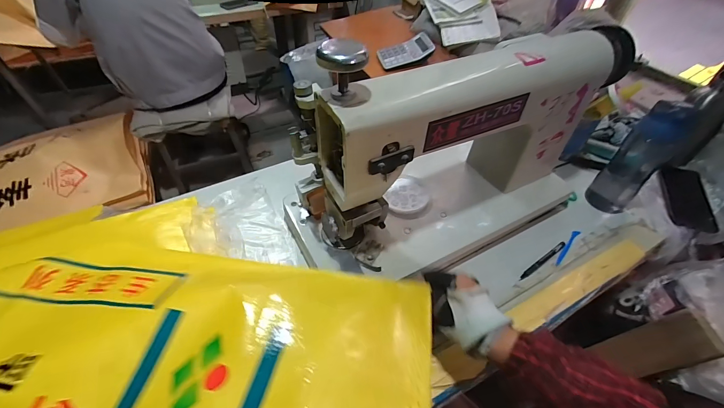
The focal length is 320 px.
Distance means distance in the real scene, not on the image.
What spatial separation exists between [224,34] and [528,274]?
72.78 inches

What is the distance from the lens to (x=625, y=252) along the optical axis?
587 millimetres

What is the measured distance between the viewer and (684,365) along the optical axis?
0.581 meters

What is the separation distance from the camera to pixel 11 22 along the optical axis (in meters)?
1.332

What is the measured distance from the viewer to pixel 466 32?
102.7cm

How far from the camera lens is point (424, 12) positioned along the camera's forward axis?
115.2 centimetres

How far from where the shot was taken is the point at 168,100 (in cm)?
121.4

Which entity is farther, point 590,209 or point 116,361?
point 590,209

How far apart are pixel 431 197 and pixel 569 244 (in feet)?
0.870

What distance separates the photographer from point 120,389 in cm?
31.3

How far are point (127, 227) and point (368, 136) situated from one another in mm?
477

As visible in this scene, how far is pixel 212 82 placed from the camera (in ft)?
4.214

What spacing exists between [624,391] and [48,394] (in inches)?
20.99

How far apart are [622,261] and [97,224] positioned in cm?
92.5

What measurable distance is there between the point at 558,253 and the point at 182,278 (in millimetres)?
600

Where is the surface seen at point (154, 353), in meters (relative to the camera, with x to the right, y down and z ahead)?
(-0.214, 0.154, 0.334)

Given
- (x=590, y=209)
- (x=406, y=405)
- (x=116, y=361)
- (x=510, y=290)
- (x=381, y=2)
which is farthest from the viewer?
(x=381, y=2)

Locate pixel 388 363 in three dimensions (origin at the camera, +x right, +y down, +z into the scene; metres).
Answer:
(0.026, 0.159, 0.322)

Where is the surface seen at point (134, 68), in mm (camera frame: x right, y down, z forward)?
(-774, -460, 1103)

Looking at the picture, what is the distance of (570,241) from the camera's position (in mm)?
594

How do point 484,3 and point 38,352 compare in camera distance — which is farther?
point 484,3

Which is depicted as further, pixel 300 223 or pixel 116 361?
pixel 300 223

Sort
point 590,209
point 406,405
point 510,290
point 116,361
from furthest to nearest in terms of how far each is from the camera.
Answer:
point 590,209
point 510,290
point 116,361
point 406,405
